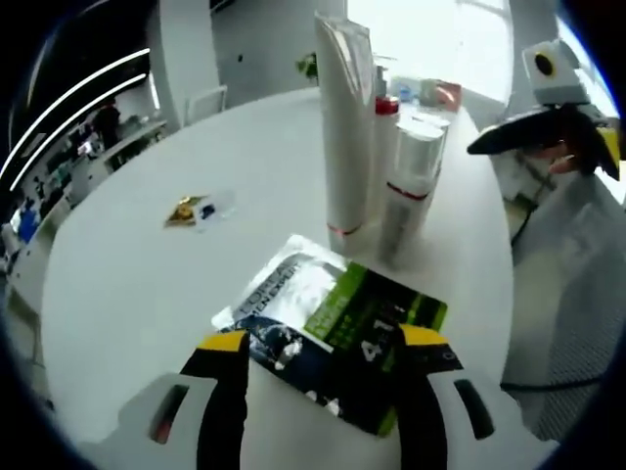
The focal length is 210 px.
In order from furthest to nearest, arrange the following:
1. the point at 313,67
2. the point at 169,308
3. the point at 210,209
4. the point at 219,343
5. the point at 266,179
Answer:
1. the point at 313,67
2. the point at 266,179
3. the point at 210,209
4. the point at 169,308
5. the point at 219,343

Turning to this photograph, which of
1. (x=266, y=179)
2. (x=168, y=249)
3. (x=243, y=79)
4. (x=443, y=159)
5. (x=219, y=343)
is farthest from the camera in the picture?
(x=243, y=79)

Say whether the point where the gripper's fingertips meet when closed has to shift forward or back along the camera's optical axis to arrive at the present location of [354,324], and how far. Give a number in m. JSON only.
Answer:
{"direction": "forward", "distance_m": 0.020}

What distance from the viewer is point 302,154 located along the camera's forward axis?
36.3 cm

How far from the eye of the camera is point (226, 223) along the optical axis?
0.785 feet

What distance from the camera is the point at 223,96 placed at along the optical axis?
3.346 feet

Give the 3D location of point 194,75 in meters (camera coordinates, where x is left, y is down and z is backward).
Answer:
(1.568, -2.006, -1.699)

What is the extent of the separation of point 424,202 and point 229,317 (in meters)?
0.174

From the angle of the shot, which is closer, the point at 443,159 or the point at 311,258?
the point at 311,258

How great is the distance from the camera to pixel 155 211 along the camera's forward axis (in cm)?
27.6

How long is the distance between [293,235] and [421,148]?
0.494 feet

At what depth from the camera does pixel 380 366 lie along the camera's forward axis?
12.0 cm

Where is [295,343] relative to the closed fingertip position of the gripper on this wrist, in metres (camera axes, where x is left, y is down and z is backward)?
(0.013, 0.029, -0.012)

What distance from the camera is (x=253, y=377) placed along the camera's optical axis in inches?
4.74

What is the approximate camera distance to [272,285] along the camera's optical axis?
0.173 m

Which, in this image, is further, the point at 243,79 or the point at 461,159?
the point at 243,79

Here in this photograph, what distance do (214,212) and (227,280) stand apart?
11.7 cm

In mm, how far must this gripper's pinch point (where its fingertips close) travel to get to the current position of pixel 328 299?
38

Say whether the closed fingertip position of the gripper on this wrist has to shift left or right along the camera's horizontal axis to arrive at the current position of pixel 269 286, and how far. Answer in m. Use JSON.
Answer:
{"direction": "left", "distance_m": 0.039}

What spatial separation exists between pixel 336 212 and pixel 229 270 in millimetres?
118

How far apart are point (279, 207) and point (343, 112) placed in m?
0.169

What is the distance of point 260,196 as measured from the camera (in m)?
0.275

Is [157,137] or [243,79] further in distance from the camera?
[243,79]

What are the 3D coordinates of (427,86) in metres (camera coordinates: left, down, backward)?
(-0.560, -0.750, -0.748)

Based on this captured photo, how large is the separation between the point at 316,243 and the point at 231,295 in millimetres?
96

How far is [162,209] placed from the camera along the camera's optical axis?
0.913 ft

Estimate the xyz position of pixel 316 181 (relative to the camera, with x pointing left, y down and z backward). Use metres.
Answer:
(0.002, -0.075, -0.291)
